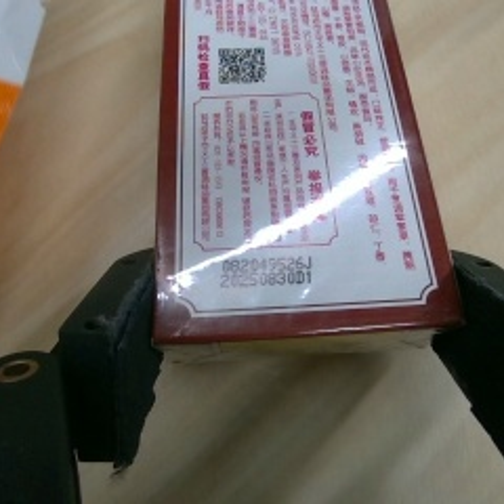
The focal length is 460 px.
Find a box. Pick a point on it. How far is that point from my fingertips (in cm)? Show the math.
Where the fingertips would meet: at (299, 282), depth ≈ 11.4 cm
Box: at (305, 263), depth ≈ 8.2 cm
Forward = object depth − fingertip depth = 8.2 − 11.4 = -3.2 cm
Right of the fingertips ≈ -0.1 cm
Down from the fingertips ≈ -0.5 cm
Straight-line distance = √(forward² + right² + down²) = √((-3.2)² + (-0.1)² + (-0.5)²) = 3.2 cm
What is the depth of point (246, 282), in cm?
8.2
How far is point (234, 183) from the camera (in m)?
0.089
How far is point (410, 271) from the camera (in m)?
0.081
